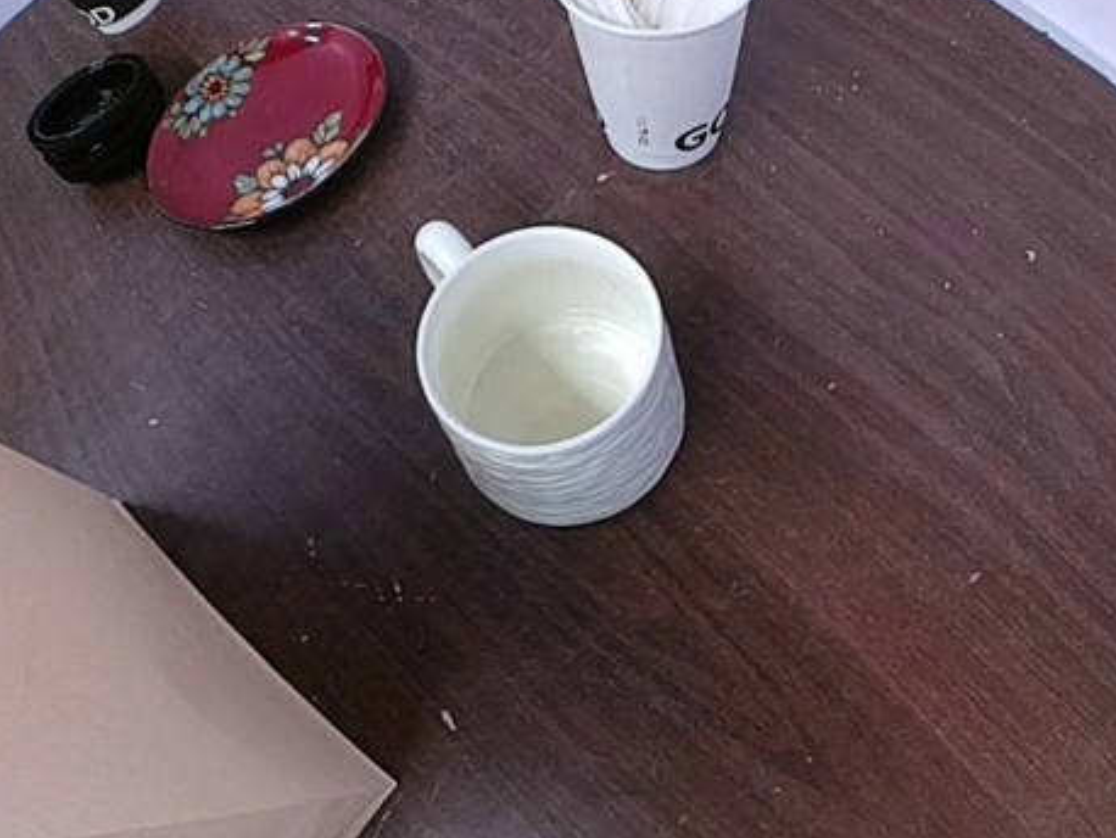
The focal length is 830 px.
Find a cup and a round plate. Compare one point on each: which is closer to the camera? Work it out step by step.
Cup: at (551, 386), depth: about 35.9 cm
Round plate: at (281, 110), depth: about 42.5 cm
Depths: 35.9 < 42.5
Answer: cup
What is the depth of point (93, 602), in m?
0.236
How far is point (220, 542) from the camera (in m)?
0.358
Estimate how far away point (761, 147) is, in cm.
40.6
